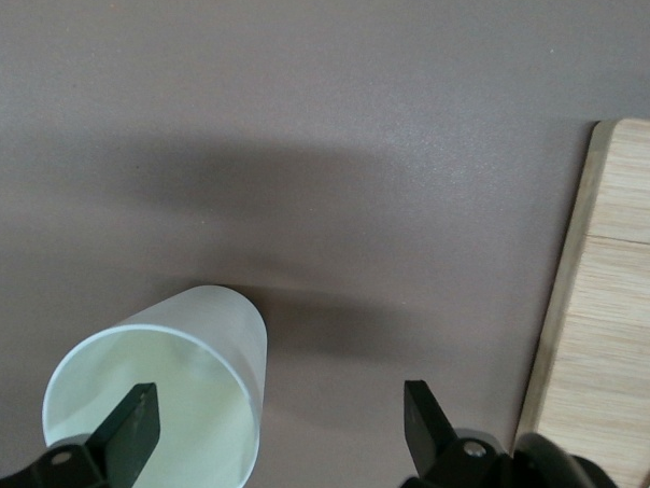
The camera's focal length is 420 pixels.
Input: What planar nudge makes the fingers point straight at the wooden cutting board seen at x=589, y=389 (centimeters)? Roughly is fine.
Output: right: 14; down: 2
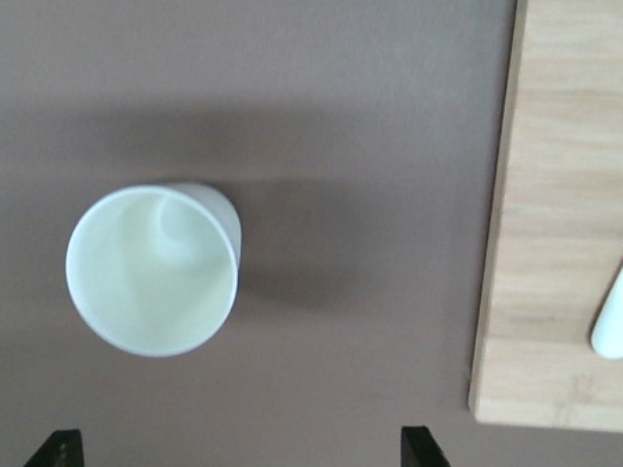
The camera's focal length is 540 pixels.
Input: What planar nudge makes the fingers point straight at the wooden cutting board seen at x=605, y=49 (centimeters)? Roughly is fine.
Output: right: 17; up: 14
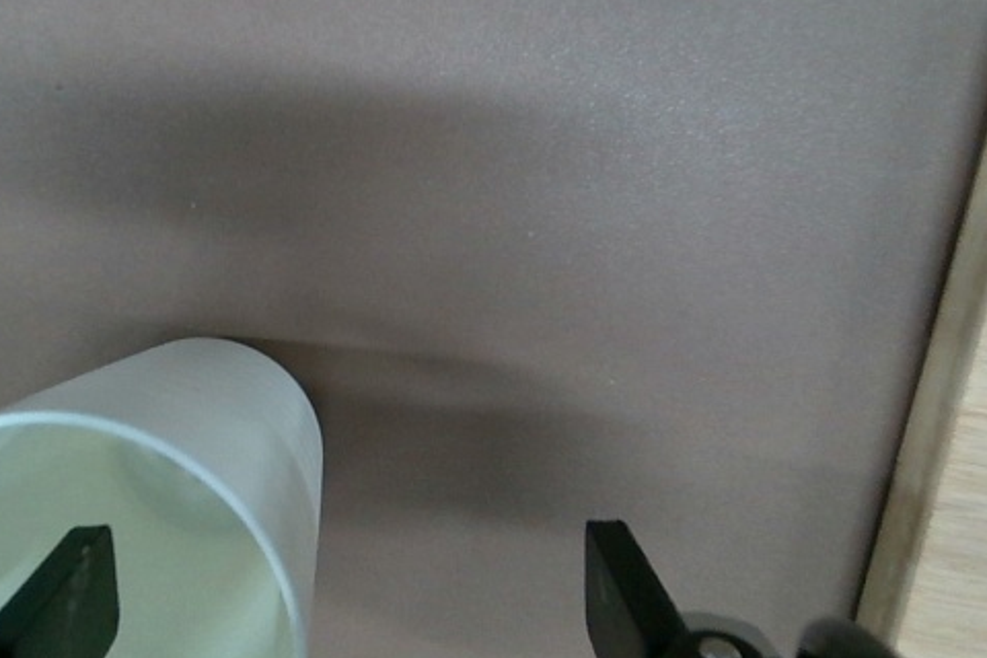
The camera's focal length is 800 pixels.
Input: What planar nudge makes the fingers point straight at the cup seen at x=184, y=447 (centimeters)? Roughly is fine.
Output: left: 2; up: 4
